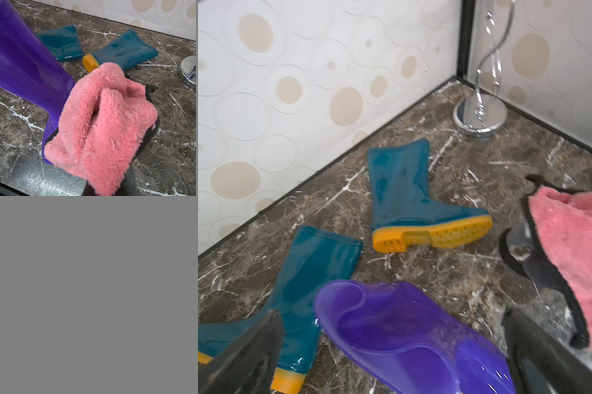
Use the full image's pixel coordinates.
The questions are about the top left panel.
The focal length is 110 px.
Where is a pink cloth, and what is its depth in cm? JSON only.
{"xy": [101, 121], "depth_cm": 6.7}
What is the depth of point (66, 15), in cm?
56.9
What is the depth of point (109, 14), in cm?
57.9
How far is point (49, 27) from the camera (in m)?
0.53
